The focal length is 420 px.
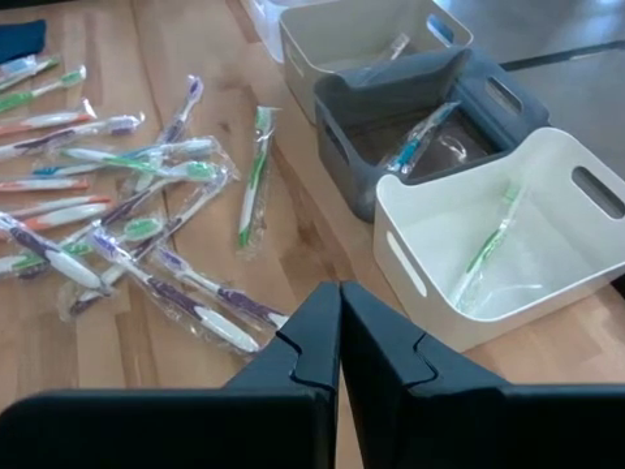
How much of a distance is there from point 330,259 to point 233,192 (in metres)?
0.124

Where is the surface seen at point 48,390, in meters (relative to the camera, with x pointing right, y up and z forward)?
(-0.195, -0.115, 0.307)

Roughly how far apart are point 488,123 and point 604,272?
0.719ft

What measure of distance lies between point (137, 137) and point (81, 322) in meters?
0.221

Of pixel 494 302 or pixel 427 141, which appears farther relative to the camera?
pixel 427 141

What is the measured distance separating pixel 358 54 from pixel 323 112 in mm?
213

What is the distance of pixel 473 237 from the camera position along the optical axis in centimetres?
39.9

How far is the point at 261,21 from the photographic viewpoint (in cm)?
62.1

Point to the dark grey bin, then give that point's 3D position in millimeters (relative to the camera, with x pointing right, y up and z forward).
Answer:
[382,99], at (76, 148, 463)

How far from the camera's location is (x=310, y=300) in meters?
0.091

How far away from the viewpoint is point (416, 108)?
49.3cm

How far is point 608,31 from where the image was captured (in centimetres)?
226.9

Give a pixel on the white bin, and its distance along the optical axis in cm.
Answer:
(491, 241), 38.4 cm

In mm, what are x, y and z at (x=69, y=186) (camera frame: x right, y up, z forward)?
(-244, 48, 418)

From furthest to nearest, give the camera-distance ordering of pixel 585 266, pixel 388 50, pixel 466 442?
1. pixel 388 50
2. pixel 585 266
3. pixel 466 442

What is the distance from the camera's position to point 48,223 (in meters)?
0.387

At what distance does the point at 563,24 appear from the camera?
2.314m

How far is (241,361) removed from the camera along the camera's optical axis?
32.2cm

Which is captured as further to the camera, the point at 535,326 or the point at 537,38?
the point at 537,38
